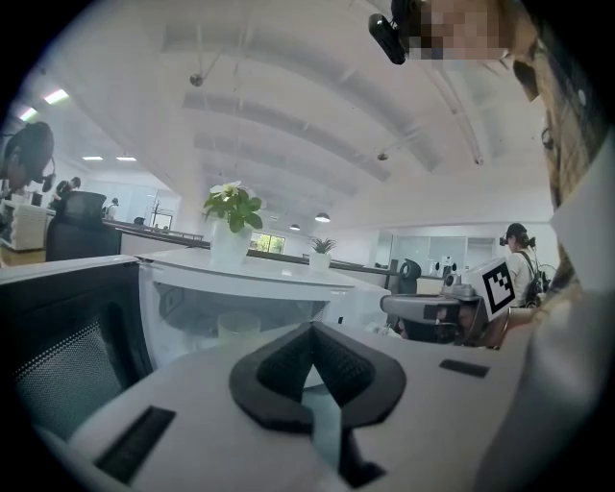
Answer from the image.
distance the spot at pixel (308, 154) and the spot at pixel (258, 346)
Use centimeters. 402.7cm
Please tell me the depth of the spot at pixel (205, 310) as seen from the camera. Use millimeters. 367mm
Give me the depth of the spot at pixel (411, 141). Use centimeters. 214.9cm
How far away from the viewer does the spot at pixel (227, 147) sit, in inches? 119.9in
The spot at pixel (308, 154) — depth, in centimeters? 329.5cm
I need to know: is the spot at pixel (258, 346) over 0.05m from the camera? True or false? True
